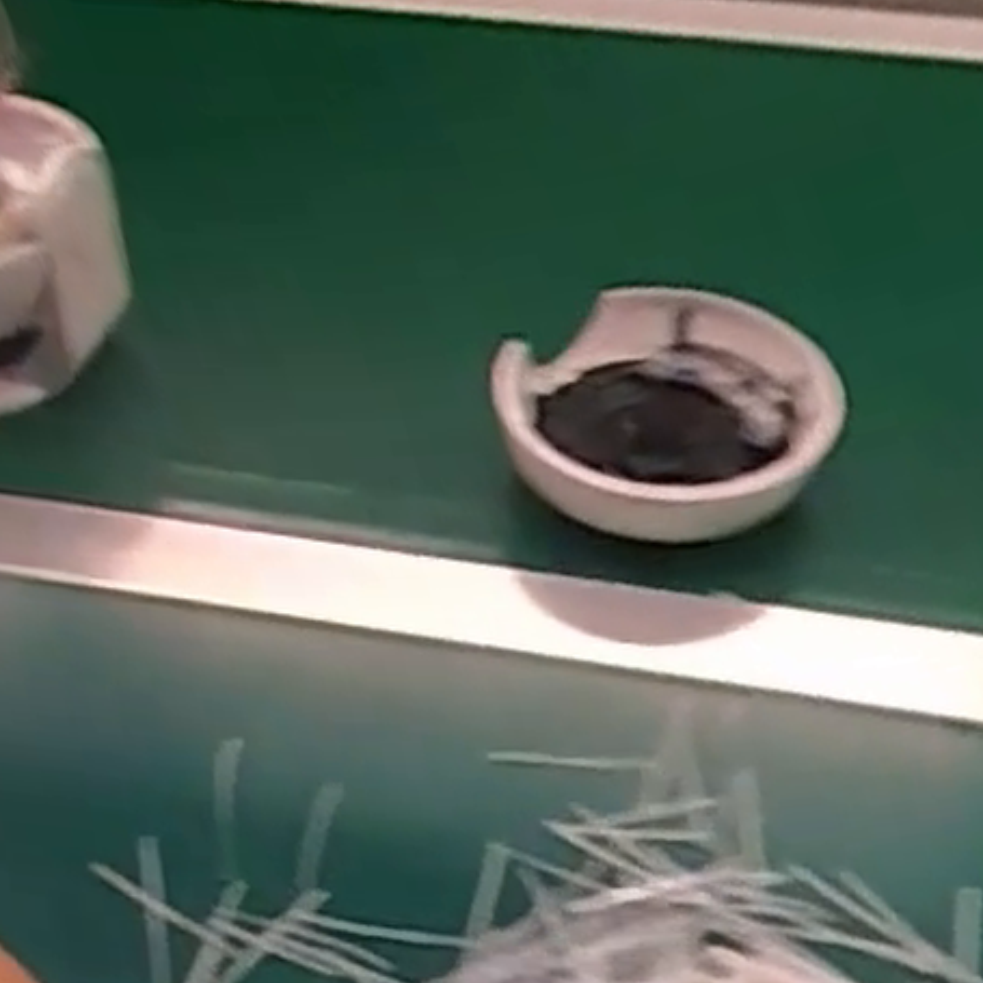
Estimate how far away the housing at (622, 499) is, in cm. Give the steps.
Opposite edges: (494, 415), (846, 415)
True size ≈ 12.8 cm
Apparent size = 846 − 494 = 352 px
Focal length ≈ 1700 px
Depth = focal length × true size / apparent size = 1700 × 12.8 / 352 = 61.8 cm
